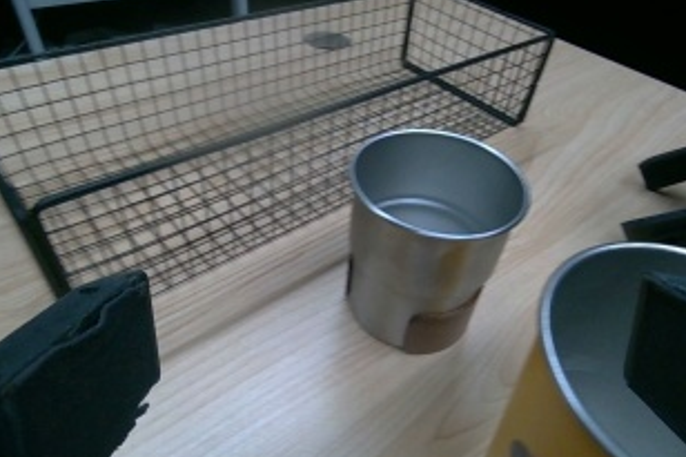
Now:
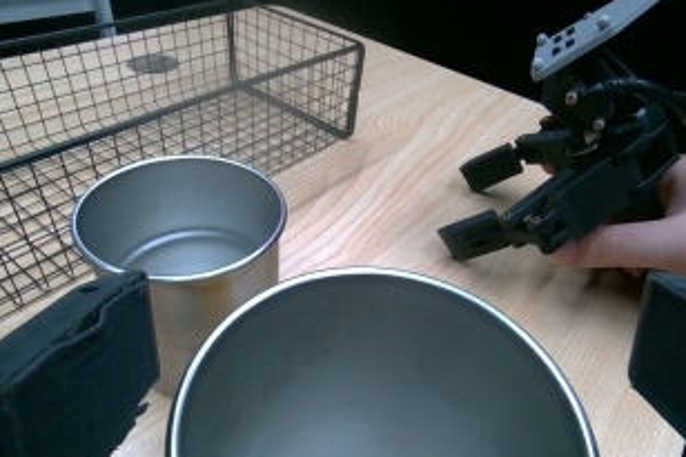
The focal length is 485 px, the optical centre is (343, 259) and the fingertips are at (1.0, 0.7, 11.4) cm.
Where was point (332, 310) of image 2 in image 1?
[615, 284]
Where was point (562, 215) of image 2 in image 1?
out of view
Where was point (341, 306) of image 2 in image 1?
[622, 280]
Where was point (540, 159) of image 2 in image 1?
out of view
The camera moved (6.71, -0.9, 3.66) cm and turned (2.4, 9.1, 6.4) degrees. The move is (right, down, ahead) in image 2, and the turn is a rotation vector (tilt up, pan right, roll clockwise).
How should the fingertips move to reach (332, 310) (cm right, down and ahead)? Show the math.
Match in image 1: (615, 284)
Lens distortion: small
Corrected for the turn = (615, 284) rotated by (-2.4, -9.1, -6.4) degrees = (524, 278)
Parallax in x = 524 - 332 = 192 px
Pixels from centre = 524 - 343 = 181 px
Depth = (focal length * move right - pixels from centre * move ahead) / parallax = (485 * 6.71 - 181 * 3.66) / 192 = (3254.35 - 662.46) / 192 = 2591.89 / 192 = 13.5 cm
Right of the camera = (x - centre x) * depth / focal length = (332 - 343) * 13.5 / 485 = -0.3 cm
Down from the camera = (y - centre y) * depth / focal length = (310 - 259) * 13.5 / 485 = 1.4 cm
From the fingertips = (right, down, depth) - fingertips = (-0.3, 1.4, 13.5) - (1.0, 0.7, 11.4) = (-1.3, 0.7, 2.1) cm
Is that point where the fingertips would close? no
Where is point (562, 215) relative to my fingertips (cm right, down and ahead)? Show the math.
Match in image 1: out of view, so can't triangulate
Estimated depth ≈ 24.9 cm
Right of the camera = (x - centre x) * depth / focal length = (562 - 343) * 24.9 / 485 = 11.2 cm
Down from the camera = (y - centre y) * depth / focal length = (215 - 259) * 24.9 / 485 = -2.3 cm
From the fingertips = (right, down, depth) - fingertips = (11.2, -2.3, 24.9) - (1.0, 0.7, 11.4) = (10.2, -3.0, 13.5) cm
Is that point where the fingertips would close? no
